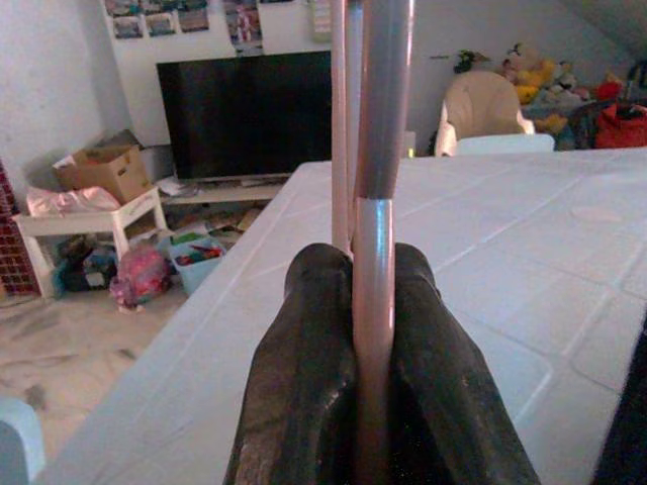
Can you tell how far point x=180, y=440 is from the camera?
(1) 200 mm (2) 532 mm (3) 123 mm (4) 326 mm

(1) 200 mm

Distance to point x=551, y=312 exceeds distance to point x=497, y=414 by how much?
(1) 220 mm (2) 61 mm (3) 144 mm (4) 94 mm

(1) 220 mm

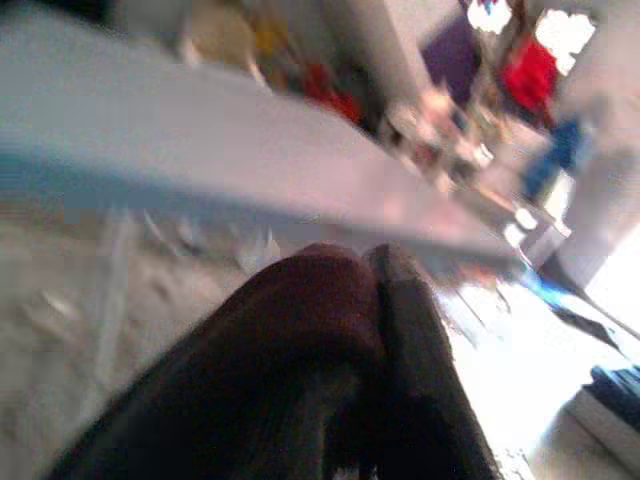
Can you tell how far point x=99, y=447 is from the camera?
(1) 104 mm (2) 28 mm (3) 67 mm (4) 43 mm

(3) 67 mm

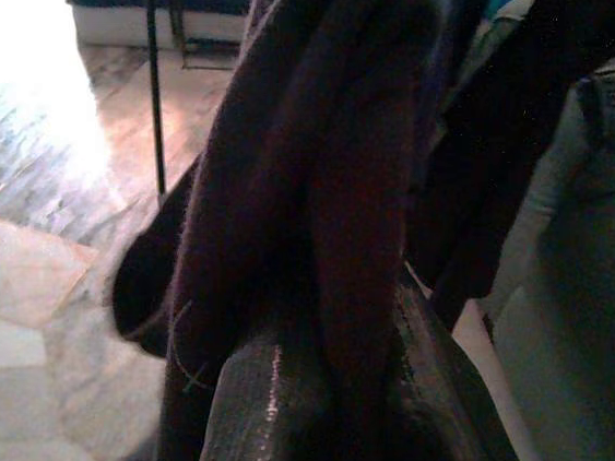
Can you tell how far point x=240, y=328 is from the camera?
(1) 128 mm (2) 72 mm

(2) 72 mm

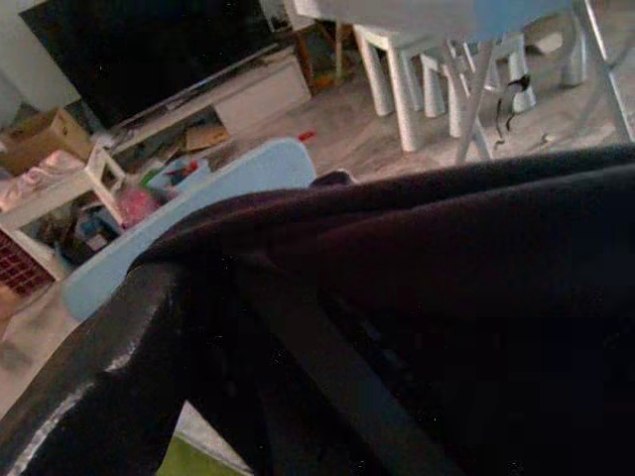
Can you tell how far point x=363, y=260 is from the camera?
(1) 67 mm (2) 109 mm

(1) 67 mm

